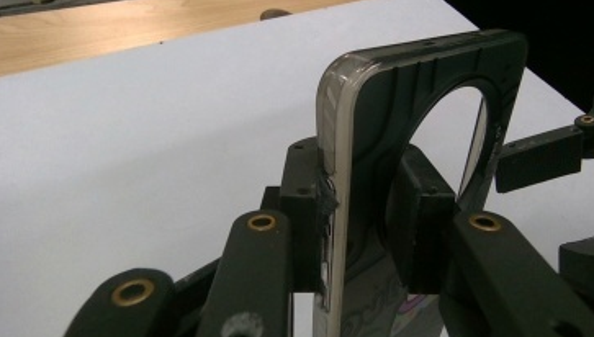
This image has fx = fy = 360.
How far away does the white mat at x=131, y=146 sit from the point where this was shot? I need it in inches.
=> 10.5
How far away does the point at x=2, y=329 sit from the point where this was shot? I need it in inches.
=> 7.5
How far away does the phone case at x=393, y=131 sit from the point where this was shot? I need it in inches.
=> 3.1
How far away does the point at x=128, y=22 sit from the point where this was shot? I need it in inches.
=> 14.6
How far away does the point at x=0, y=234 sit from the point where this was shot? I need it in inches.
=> 8.5
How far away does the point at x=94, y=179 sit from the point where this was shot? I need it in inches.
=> 9.7
